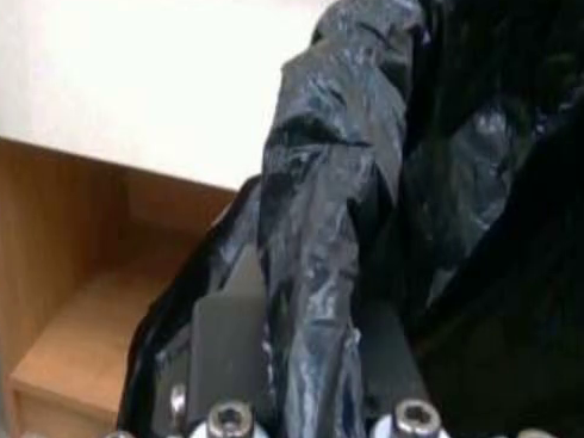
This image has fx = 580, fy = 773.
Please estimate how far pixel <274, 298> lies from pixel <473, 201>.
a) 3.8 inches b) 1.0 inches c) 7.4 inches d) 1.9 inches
a
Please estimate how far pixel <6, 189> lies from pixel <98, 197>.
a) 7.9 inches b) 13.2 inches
a
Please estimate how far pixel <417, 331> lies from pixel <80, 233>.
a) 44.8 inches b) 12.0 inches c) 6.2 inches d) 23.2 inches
d
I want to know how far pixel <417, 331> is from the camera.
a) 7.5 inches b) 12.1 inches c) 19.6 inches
a
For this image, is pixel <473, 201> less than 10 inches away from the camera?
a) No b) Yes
b
